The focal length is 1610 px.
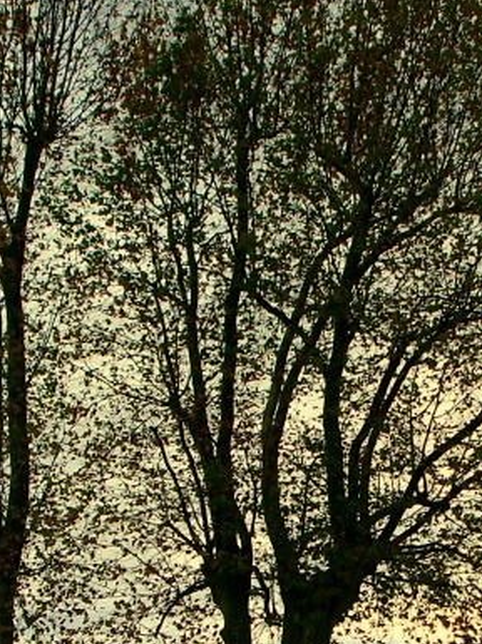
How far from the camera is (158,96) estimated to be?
31263 mm

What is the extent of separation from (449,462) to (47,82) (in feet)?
36.7

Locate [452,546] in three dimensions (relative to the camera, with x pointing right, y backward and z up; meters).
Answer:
(3.90, -29.74, -4.13)

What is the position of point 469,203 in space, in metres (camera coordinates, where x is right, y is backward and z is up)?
(4.18, -29.89, 2.17)

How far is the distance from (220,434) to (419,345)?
161 inches

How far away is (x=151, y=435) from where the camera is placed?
29971 mm

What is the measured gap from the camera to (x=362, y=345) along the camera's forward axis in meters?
30.9

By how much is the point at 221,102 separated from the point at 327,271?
13.0 feet

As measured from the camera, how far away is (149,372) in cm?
3042

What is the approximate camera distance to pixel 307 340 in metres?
30.4

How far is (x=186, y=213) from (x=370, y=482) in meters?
6.28

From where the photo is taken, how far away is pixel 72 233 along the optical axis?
30863 mm

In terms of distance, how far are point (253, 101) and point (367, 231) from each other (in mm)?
3465

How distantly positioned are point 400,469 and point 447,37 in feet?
27.4

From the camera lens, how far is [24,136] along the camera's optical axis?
3254 centimetres

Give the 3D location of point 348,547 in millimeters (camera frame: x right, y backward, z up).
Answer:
(1916, -28565, -4013)

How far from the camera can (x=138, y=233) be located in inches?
1222

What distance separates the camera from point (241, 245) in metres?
29.9
